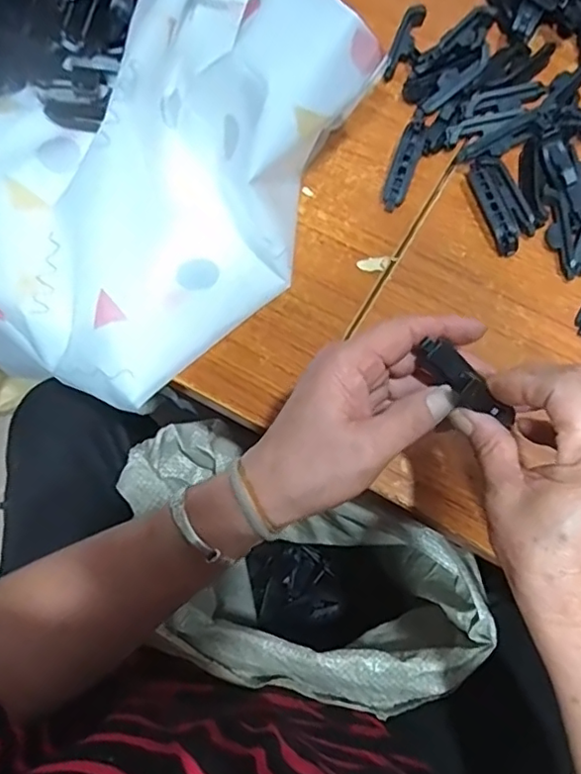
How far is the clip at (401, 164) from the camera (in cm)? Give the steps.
Endpoints: (422, 119), (386, 210)
True span ≈ 7.8 cm
Span in pixels = √((422 − 386)² + (210 − 119)²) = 98 px
Focal length ≈ 580 px
Depth = focal length × true span / span in pixels = 580 × 7.8 / 98 = 46.2 cm
